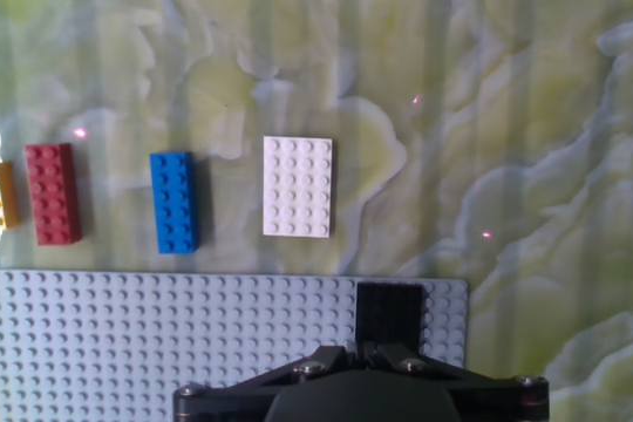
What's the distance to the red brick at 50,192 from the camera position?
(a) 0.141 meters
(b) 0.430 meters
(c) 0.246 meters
(c)
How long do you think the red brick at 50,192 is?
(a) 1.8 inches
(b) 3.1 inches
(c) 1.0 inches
(a)
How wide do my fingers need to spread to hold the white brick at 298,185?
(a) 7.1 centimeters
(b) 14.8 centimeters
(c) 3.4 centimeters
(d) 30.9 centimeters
(c)
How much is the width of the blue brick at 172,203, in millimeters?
18 millimeters
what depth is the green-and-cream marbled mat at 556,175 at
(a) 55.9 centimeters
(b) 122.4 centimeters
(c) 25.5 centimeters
(c)
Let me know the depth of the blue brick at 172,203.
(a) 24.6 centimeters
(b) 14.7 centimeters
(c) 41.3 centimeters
(a)
